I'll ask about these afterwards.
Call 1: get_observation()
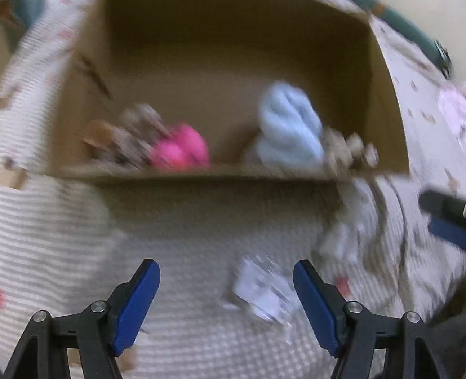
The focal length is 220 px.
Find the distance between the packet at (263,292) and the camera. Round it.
6 inches

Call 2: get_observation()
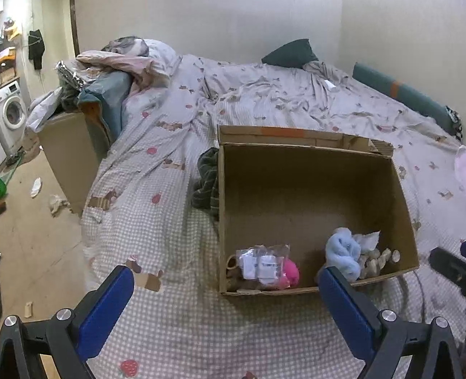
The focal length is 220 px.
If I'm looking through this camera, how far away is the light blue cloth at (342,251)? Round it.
10 inches

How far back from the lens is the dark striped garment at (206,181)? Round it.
15 inches

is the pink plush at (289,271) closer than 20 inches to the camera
yep

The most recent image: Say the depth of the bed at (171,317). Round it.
10 inches

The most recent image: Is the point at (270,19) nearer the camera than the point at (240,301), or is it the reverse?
the point at (240,301)

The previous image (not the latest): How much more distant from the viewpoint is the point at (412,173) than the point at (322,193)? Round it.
2 inches

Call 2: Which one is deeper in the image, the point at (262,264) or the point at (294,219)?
the point at (294,219)

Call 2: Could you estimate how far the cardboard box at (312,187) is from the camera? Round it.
15 inches

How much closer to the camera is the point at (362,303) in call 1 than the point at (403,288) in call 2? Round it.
3 inches

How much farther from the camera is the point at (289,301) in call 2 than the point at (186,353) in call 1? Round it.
5 inches

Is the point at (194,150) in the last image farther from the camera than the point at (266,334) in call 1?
yep

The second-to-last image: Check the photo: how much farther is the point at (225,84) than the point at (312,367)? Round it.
4 inches

